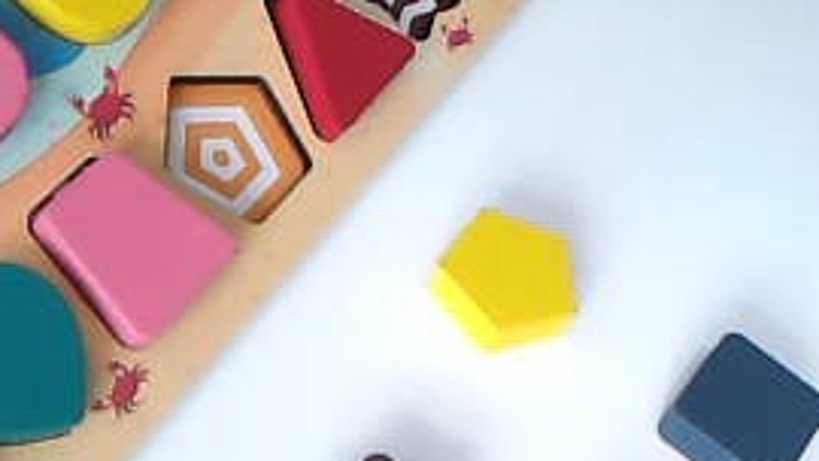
Q1. Considering only the image's vertical axis, to reach the cube at x=744, y=417, which way does the yellow pentagon at x=502, y=280 need to move?
A1. down

Q2. Is the width of the yellow pentagon at x=502, y=280 over 0.08 m?
A2. no

Q3. Someone wants to drag the cube at x=744, y=417 to the yellow pentagon at x=502, y=280. Do they drag it right or left in the picture?
A3. left

